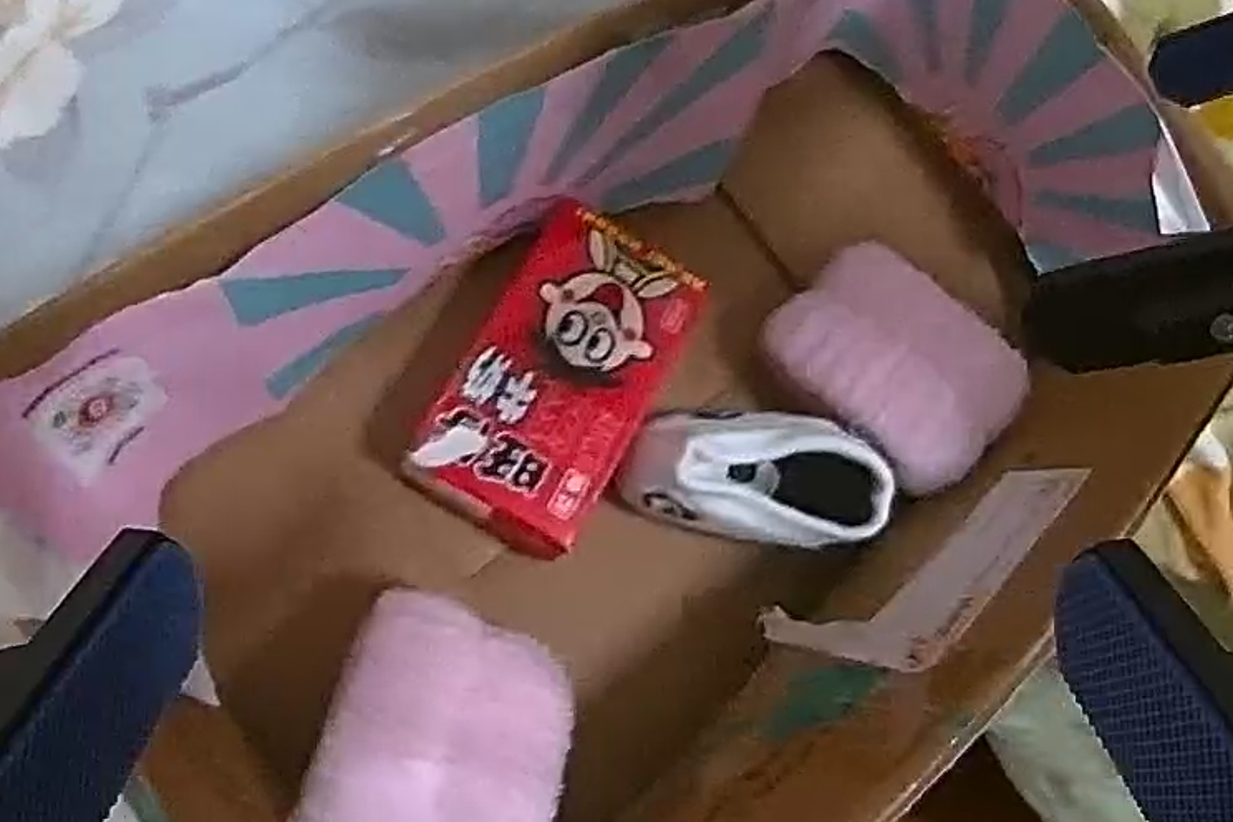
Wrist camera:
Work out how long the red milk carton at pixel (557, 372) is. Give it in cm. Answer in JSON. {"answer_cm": 9.0}
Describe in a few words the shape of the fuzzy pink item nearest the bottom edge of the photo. Roughly rectangular with rounded corners
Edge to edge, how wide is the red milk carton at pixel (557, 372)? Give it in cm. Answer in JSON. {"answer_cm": 5.0}
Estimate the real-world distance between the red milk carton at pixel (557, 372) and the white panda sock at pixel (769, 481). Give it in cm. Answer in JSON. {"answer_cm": 6.5}
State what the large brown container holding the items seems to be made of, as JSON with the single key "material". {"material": "cardboard"}
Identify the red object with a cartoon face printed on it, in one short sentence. It is a small drink carton.
